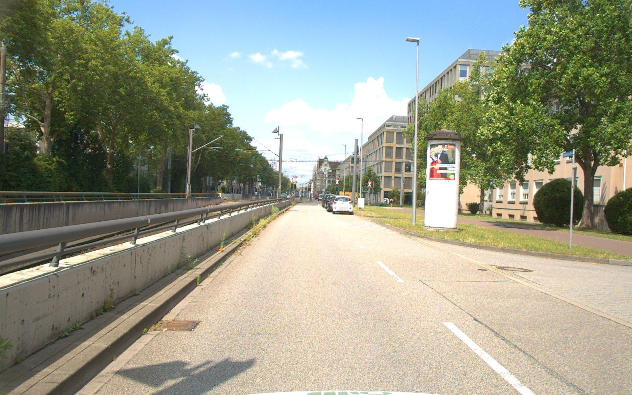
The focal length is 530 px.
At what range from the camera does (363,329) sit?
6414 mm

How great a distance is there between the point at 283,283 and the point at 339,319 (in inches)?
111

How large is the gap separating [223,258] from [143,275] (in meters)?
4.64

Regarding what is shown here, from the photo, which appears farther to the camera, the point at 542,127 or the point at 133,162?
the point at 133,162

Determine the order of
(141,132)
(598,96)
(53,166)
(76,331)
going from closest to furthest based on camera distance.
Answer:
(76,331) < (598,96) < (53,166) < (141,132)

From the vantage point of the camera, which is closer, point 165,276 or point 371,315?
point 371,315

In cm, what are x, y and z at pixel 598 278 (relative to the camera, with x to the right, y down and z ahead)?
(610, 176, 1168)

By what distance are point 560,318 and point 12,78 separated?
155 ft

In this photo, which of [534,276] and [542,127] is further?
[542,127]

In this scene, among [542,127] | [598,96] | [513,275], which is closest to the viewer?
[513,275]

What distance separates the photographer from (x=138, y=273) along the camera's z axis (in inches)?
284

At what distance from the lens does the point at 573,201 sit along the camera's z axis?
39.3 m

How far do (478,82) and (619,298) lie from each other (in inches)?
1737

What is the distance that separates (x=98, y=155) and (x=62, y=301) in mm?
51459

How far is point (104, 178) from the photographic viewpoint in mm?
57141

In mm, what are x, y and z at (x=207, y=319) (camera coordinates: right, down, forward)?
(-1460, 1529, 6823)

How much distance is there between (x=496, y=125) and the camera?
1228 inches

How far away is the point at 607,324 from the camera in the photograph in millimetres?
6935

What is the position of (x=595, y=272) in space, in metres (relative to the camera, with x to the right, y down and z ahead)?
(6.92, 1.88, 13.42)

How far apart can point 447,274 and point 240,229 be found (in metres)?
9.94

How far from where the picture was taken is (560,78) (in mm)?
28468

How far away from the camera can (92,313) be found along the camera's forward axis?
18.7 feet

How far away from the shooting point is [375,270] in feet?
37.5
